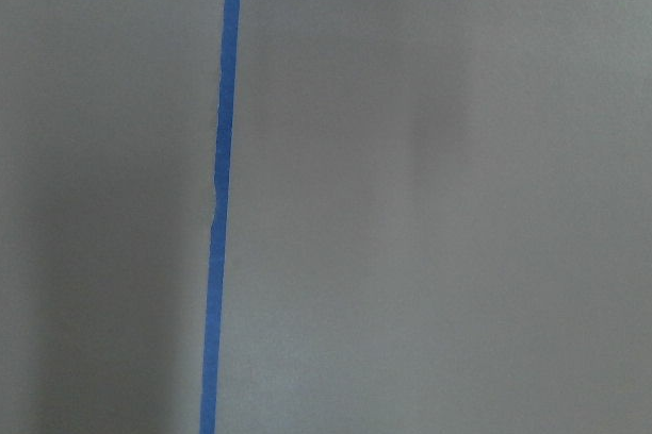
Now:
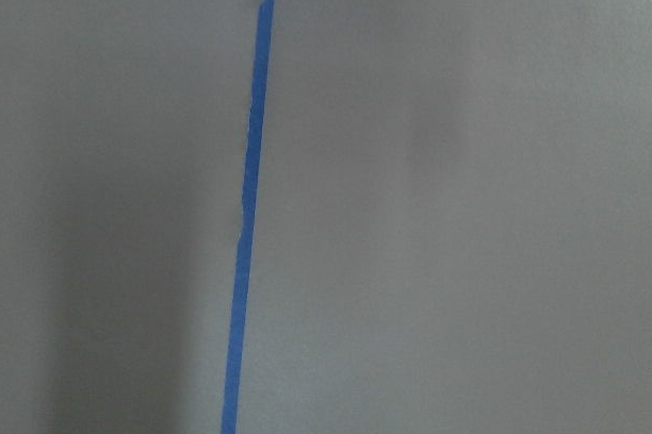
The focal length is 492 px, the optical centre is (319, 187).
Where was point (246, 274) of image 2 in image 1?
[221, 258]
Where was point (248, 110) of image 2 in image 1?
[218, 84]
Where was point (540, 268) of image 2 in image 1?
[530, 244]
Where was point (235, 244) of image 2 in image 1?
[209, 226]
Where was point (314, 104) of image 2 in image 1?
[288, 77]
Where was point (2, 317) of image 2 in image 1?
out of view
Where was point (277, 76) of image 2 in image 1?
[247, 47]
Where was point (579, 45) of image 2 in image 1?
[567, 6]
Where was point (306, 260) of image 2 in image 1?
[283, 241]
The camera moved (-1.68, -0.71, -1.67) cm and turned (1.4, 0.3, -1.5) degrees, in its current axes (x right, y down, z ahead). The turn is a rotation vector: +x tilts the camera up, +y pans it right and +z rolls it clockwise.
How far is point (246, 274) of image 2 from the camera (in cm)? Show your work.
Match in image 1: (221, 258)
Lens distortion: small
Corrected for the turn = (221, 258) rotated by (-1.4, -0.3, 1.5) degrees = (216, 268)
Disparity in x = 216 − 246 = -30 px
Pixels from centre = 216 − 319 = -103 px
Depth = (focal length × move right − pixels from centre × move ahead) ÷ disparity = (492 × (-1.68) − (-103) × (-1.67)) ÷ (-30) = (-826.56 − 172.01) ÷ (-30) = -998.57 ÷ (-30) = 33.3 cm
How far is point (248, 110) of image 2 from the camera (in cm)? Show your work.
Match in image 1: (218, 84)
Lens distortion: small
Corrected for the turn = (218, 84) rotated by (-1.4, -0.3, 1.5) degrees = (218, 94)
Disparity in x = 218 − 248 = -30 px
Pixels from centre = 218 − 319 = -101 px
Depth = (focal length × move right − pixels from centre × move ahead) ÷ disparity = (492 × (-1.68) − (-101) × (-1.67)) ÷ (-30) = (-826.56 − 168.67) ÷ (-30) = -995.23 ÷ (-30) = 33.2 cm
